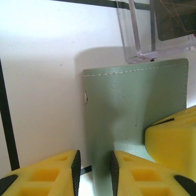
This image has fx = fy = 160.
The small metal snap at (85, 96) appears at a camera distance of 9 centimeters.
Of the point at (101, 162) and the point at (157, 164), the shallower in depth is the point at (157, 164).
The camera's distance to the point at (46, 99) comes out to 9 centimeters.
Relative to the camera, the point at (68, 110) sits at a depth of 9 centimeters.
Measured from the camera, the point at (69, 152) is 8 centimeters away.
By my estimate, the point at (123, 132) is 10 centimeters from the camera.
